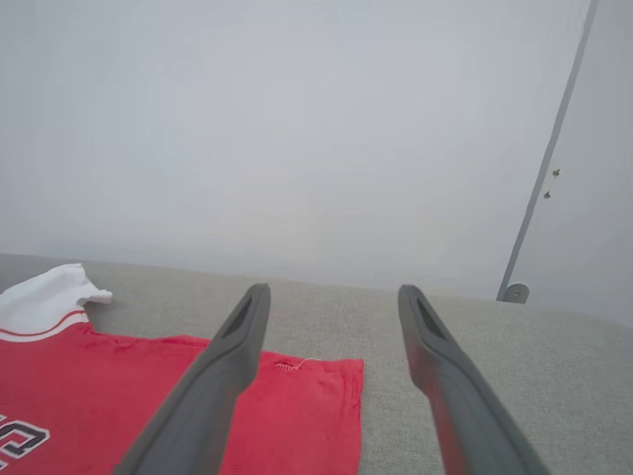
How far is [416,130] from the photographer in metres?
0.47

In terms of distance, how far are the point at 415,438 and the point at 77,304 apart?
1.196 feet

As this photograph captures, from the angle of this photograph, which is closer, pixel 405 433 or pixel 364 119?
pixel 405 433

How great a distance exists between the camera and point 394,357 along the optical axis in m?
0.30

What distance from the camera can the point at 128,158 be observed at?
57.3 centimetres

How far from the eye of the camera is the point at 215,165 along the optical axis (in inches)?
21.72

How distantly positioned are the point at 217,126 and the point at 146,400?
400mm

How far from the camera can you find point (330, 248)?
0.59 metres

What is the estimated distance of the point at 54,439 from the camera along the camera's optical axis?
0.773 ft

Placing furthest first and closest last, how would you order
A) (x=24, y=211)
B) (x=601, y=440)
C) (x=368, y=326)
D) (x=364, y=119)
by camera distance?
1. (x=24, y=211)
2. (x=364, y=119)
3. (x=368, y=326)
4. (x=601, y=440)

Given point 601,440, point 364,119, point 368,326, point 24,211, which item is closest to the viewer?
point 601,440

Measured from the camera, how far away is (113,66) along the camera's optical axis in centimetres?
50.2

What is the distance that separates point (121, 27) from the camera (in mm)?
474

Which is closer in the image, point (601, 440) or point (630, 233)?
point (601, 440)

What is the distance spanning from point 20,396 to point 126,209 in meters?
0.42

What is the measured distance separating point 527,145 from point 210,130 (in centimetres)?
48.3

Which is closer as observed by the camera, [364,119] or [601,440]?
[601,440]

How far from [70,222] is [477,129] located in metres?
0.77

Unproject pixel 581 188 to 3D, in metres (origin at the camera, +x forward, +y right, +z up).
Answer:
(0.512, 0.438, 0.081)

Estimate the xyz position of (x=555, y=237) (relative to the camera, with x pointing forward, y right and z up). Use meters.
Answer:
(0.556, 0.425, -0.001)

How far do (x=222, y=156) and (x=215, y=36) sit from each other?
0.563 ft

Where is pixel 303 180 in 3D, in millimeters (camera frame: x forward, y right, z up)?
(539, -21, 93)

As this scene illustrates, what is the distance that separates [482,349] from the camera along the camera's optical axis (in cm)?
31.4
